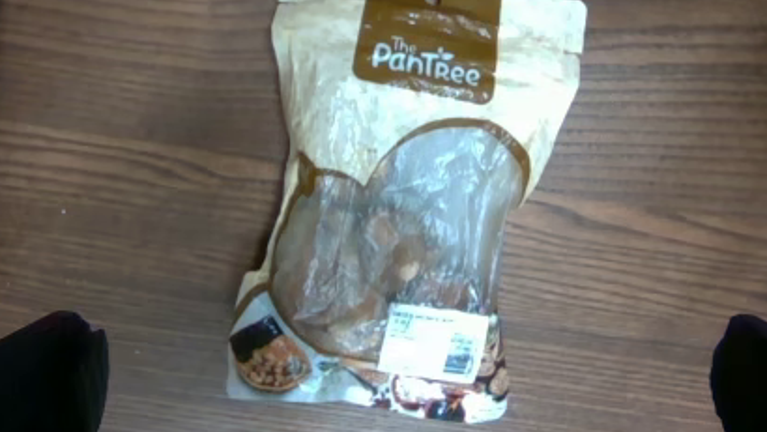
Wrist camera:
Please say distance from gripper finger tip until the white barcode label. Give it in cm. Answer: 21.1
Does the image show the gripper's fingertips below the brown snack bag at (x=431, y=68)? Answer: yes
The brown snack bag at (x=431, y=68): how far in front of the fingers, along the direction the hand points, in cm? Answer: 21.1
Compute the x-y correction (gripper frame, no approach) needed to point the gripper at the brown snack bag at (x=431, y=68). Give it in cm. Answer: 1.8 right; 2.9 down
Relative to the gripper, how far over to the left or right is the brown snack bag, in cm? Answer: 1.8 right
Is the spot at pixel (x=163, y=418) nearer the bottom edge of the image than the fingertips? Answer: yes
